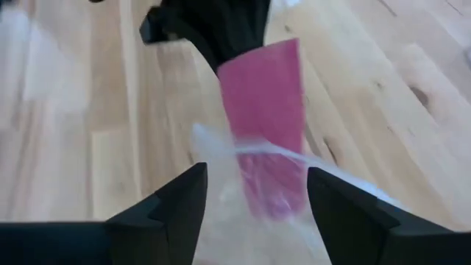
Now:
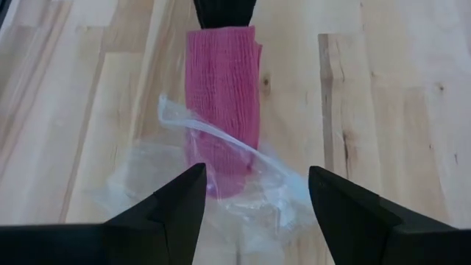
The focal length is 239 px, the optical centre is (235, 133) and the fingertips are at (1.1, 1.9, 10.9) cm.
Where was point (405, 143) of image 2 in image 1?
[372, 133]
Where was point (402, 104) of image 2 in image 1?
[358, 104]
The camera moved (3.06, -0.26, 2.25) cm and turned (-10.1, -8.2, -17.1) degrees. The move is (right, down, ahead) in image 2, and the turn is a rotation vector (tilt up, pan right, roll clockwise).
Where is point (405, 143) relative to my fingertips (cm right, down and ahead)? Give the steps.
In image 1: (372, 133)
Lens distortion: small
Corrected for the turn = (372, 133) rotated by (10.1, 8.2, 17.1) degrees = (421, 139)
Parallax in x = 421 - 405 = 16 px
Pixels from centre = 421 - 235 = 186 px
Depth = (focal length × move right - pixels from centre × move ahead) / parallax = (239 × 3.06 - 186 × 2.25) / 16 = (731.34 - 418.5) / 16 = 312.84 / 16 = 19.6 cm
Right of the camera ≈ 14.1 cm
Down from the camera ≈ 0.9 cm
Offset = (right, down, depth) - fingertips = (14.1, 0.9, 19.6) - (1.1, 1.9, 10.9) = (13.0, -1.0, 8.7) cm
Would closing now pinch that exact spot? no
